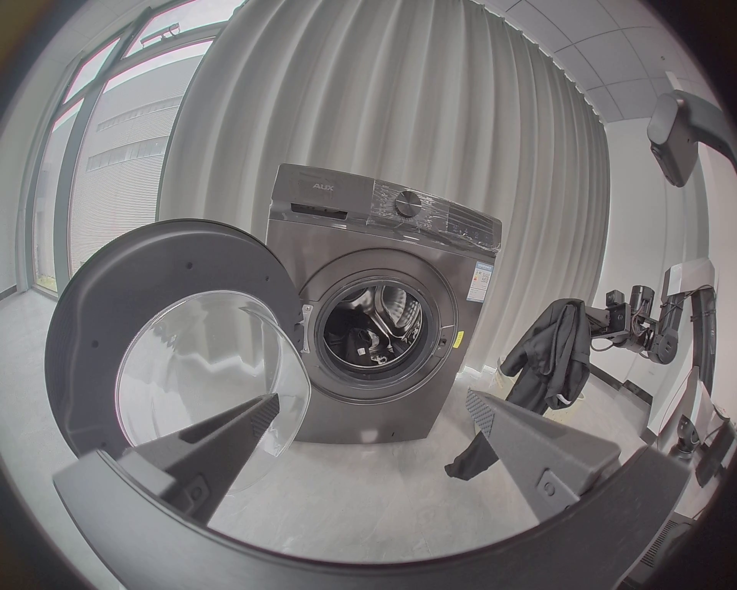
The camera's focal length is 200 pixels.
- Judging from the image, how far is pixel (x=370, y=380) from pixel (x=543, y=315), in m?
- 0.457 m
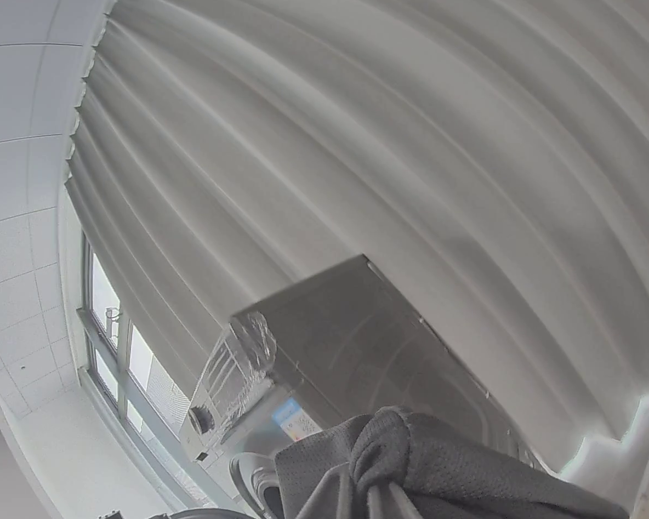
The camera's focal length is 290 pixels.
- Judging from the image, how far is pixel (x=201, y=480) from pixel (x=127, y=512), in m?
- 1.526 m
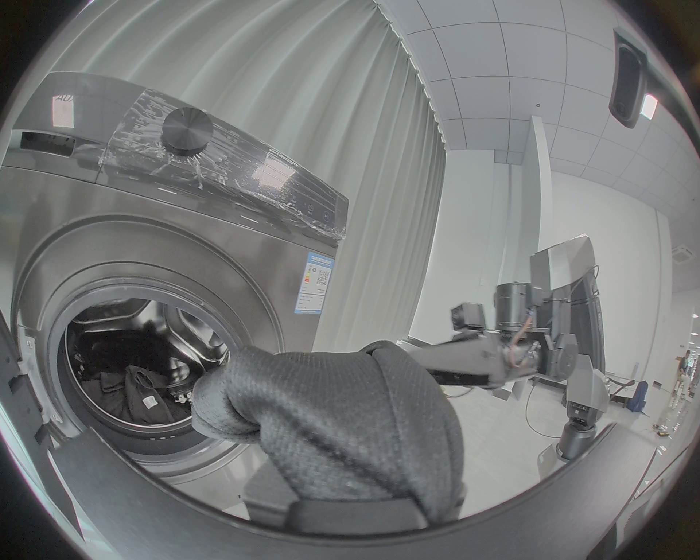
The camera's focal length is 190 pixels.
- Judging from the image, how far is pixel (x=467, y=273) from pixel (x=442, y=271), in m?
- 0.338 m
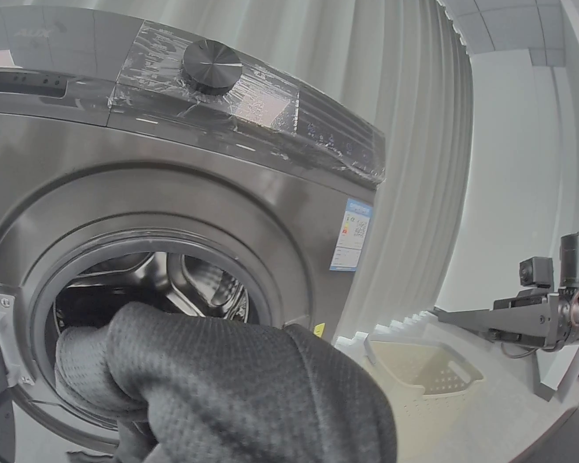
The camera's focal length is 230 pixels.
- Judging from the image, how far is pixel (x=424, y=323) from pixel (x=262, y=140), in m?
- 2.222 m
